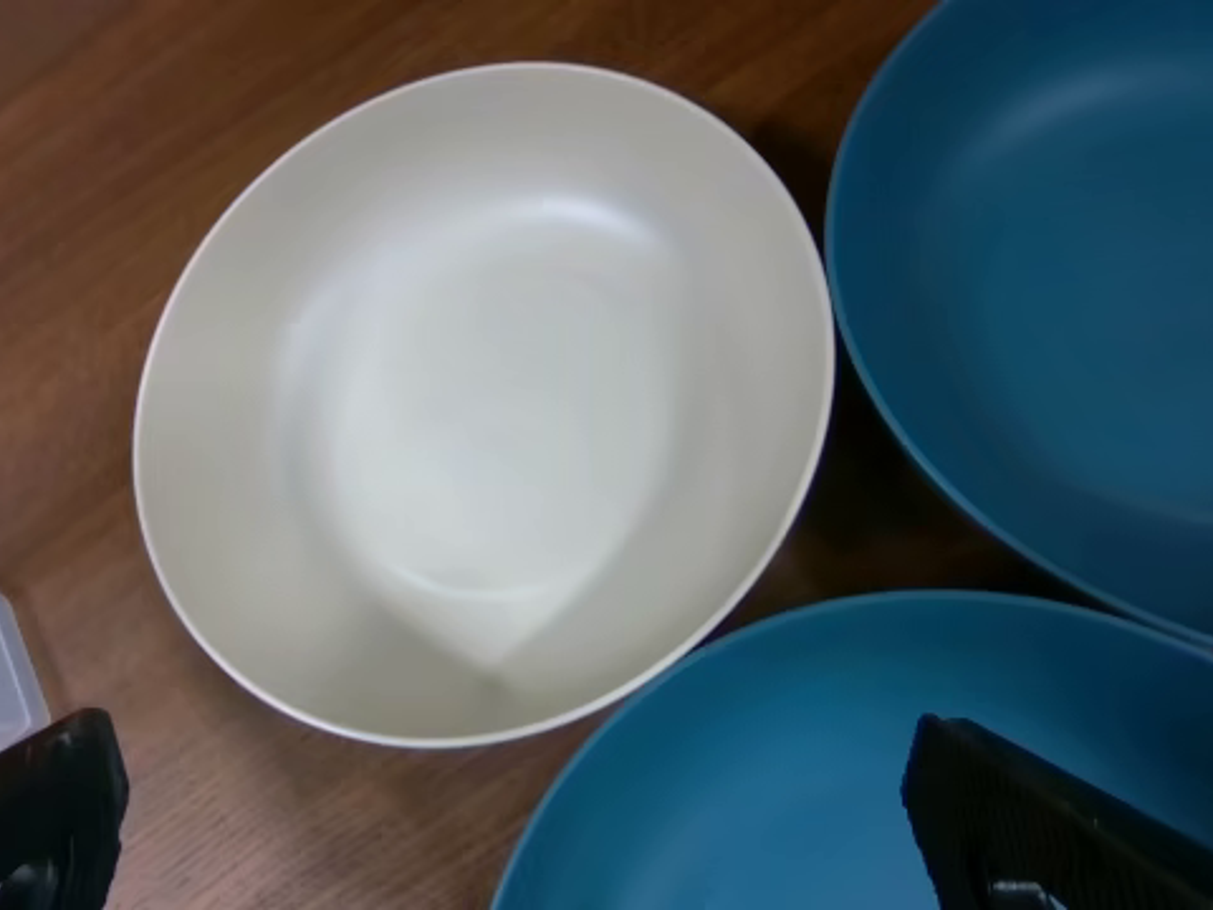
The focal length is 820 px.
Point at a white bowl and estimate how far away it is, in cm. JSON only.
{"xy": [488, 370], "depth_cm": 27.7}
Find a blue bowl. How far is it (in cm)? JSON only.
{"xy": [1090, 226], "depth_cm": 24.2}
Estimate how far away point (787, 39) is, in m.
0.29
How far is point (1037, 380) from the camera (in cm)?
23.2
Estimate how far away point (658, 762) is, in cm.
20.1
